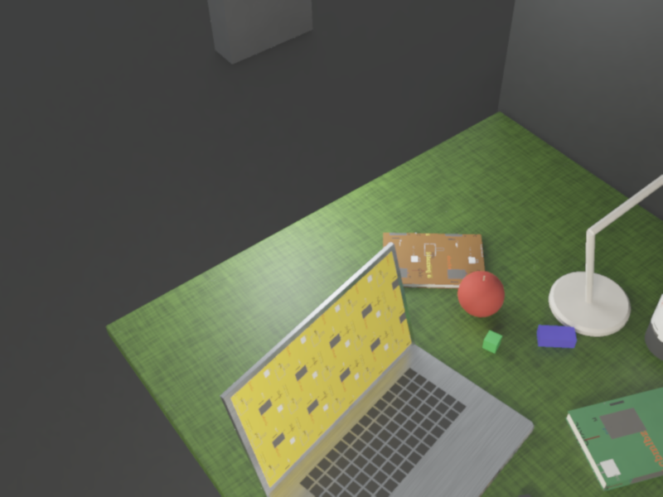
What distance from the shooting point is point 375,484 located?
1148 mm

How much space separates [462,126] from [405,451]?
2090 mm

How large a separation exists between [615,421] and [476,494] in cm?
24.8

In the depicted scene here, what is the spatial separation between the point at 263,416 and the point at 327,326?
0.502ft

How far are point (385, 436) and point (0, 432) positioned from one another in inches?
57.39

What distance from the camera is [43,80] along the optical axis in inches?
132.13

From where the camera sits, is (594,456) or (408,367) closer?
(594,456)

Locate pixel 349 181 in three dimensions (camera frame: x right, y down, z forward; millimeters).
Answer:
(65, -243, 2883)

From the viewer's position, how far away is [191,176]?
9.602 ft

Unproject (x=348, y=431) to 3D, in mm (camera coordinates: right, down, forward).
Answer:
(26, 280, 1207)

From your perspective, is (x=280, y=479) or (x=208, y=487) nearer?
(x=280, y=479)

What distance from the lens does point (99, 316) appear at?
8.185 feet

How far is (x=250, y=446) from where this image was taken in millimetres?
1082

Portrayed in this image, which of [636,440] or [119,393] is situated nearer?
[636,440]

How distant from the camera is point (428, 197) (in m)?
1.566

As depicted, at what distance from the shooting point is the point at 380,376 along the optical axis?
126.8 centimetres

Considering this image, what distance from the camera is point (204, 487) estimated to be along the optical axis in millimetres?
2097

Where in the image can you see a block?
[556, 336]

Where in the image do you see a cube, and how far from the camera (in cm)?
(491,341), 130.1 cm
